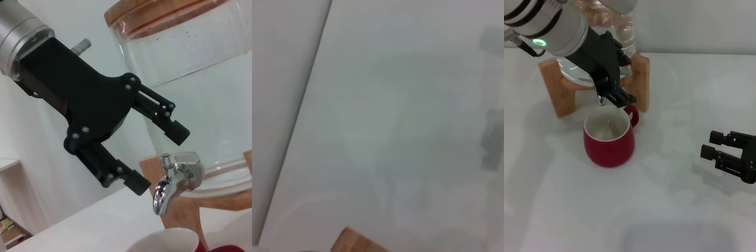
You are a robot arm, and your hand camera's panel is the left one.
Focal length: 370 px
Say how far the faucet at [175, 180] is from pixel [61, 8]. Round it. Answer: Around 0.68 m.
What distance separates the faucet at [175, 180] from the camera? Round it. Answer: It's about 0.38 m away.
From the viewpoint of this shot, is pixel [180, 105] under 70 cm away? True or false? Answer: True
